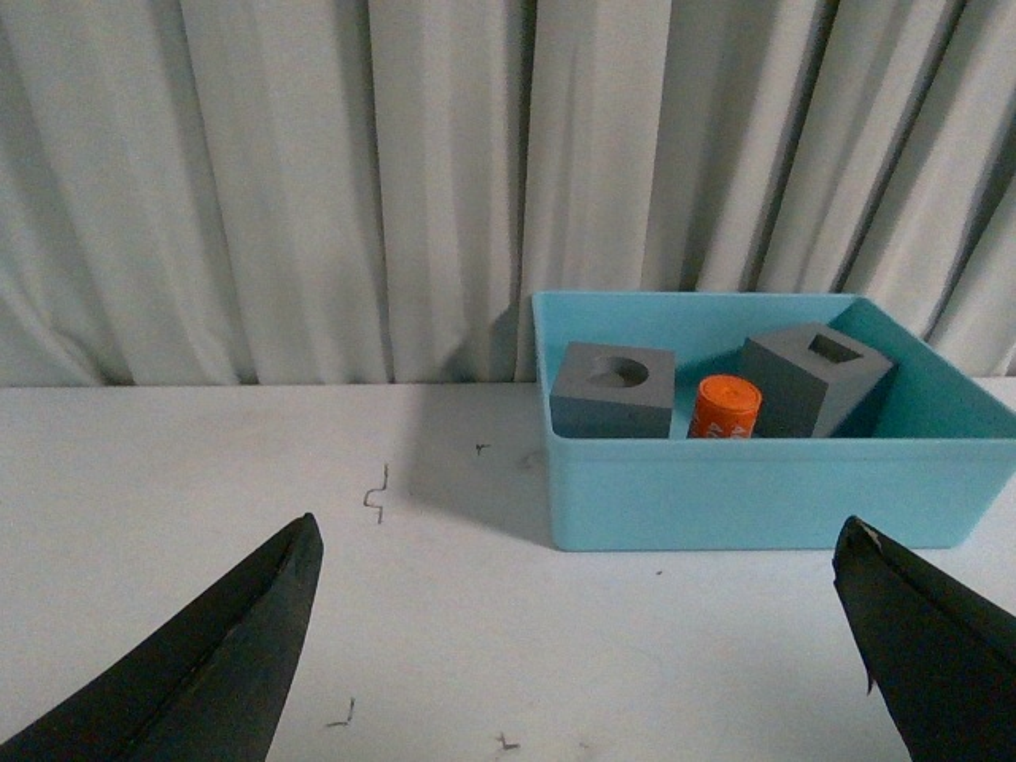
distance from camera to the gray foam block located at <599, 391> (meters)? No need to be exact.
Around 0.46 metres

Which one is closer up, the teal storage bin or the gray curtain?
The teal storage bin

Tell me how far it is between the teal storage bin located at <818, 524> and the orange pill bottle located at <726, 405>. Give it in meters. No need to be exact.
Around 0.10 metres

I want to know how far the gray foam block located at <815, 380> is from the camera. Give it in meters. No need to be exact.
Around 0.49 metres

